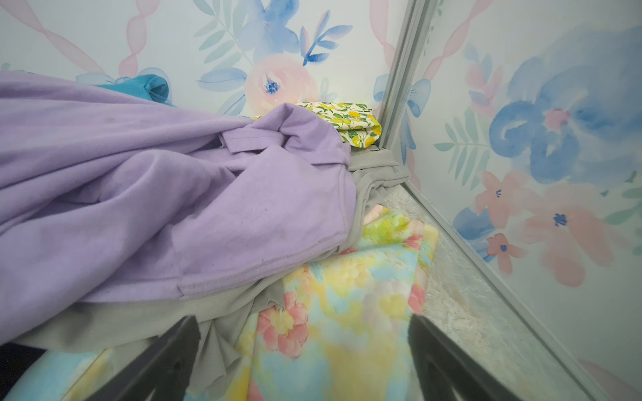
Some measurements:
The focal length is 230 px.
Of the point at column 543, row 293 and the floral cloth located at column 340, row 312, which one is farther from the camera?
The point at column 543, row 293 is further.

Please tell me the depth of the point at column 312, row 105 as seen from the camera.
44.2 cm or so.

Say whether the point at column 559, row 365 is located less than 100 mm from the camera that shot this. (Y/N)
N

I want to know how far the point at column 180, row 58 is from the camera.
38.5 cm or so.

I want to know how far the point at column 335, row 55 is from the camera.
It's roughly 42.7 cm from the lens.

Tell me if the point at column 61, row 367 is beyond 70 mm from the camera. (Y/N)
Y

